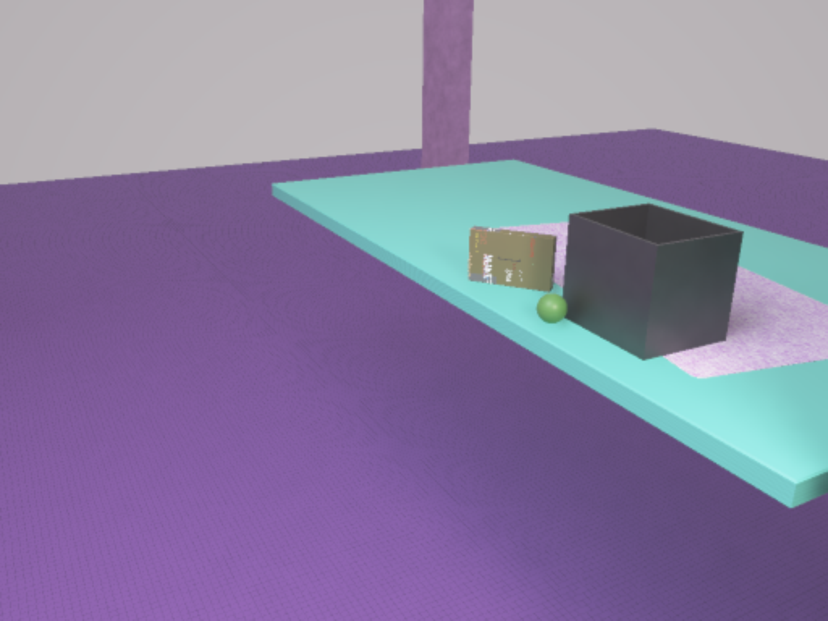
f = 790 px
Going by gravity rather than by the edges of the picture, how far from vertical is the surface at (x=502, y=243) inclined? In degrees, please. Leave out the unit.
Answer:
0
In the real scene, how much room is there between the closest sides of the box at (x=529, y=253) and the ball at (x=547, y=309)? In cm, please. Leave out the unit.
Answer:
9.8
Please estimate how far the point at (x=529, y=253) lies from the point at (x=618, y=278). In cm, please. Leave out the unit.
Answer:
21.5
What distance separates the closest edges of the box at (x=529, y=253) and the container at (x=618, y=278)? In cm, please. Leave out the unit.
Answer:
8.3
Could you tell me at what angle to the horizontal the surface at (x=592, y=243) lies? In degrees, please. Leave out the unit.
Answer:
90
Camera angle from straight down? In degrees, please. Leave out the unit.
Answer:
69
